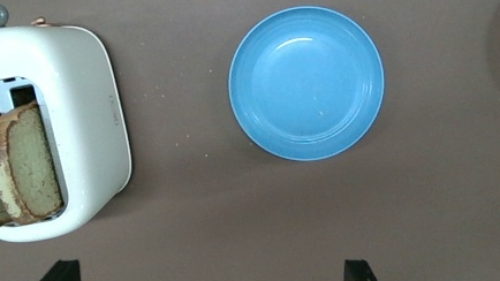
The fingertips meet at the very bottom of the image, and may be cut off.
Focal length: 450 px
the blue plate at pixel (305, 78) fingertip range (centimetres) = 44
pre-approach gripper alignment for the toaster at pixel (4, 67) (centimetres; count right and down as positive) = -23, -7
fingertips to the toaster at pixel (4, 67) along approach axis (centimetres) = 28
the bread slice at pixel (16, 146) L-R distance from jaws (centimetres; positive means right) = -19
